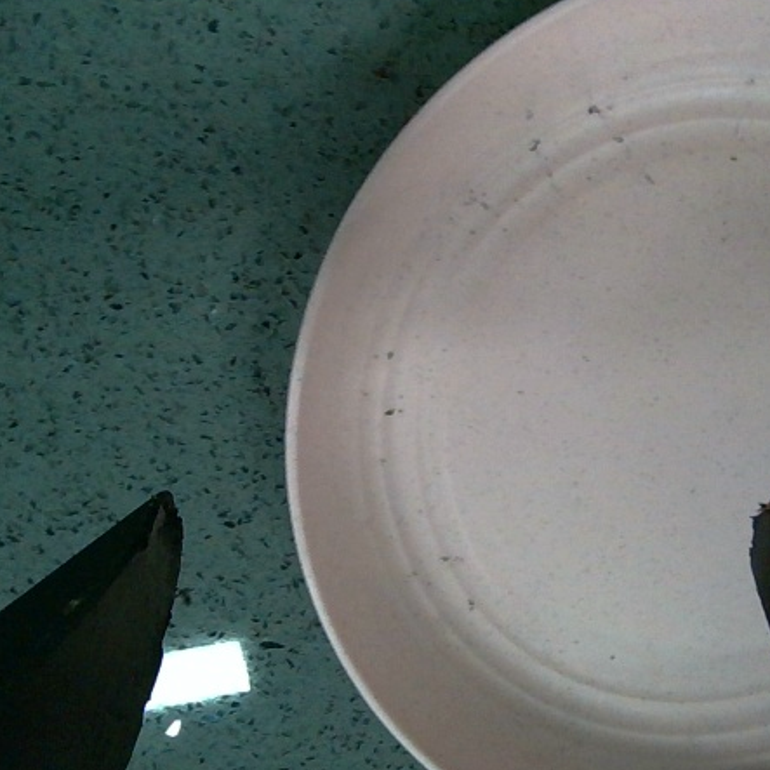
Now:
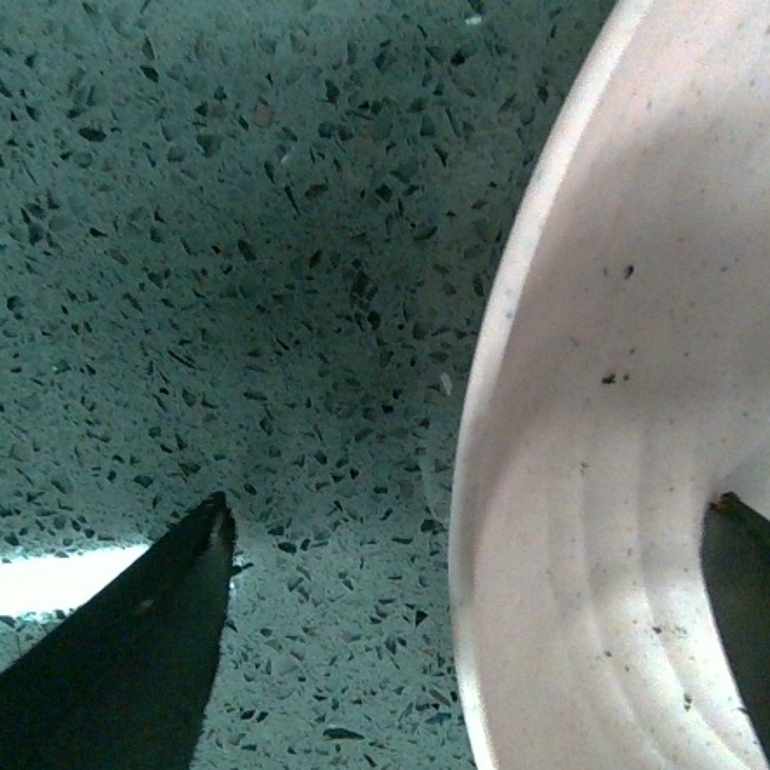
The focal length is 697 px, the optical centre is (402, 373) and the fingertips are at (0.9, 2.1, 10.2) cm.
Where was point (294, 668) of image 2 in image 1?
[239, 601]
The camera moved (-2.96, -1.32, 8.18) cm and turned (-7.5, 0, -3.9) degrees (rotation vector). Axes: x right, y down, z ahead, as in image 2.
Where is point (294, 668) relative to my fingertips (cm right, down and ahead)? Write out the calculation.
In image 1: (239, 601)
Lens distortion: small
Without the rotation = (239, 601) rotated by (7.5, 0, 3.9) degrees = (233, 493)
Shift in y = 493 - 668 = -175 px
Pixels from centre = 493 - 373 = 120 px
Depth = (focal length · move down - pixels from centre · move ahead) / shift = (697 · (-1.32) - 120 · 8.18) / (-175) = (-920.04 - 981.6) / (-175) = -1901.64 / (-175) = 10.9 cm
Right of the camera = (x - centre x) · depth / focal length = (294 - 402) · 10.9 / 697 = -1.7 cm
Down from the camera = (y - centre y) · depth / focal length = (668 - 373) · 10.9 / 697 = 4.6 cm
Offset = (right, down, depth) - fingertips = (-1.7, 4.6, 10.9) - (0.9, 2.1, 10.2) = (-2.6, 2.5, 0.7) cm
Between the fingers? no
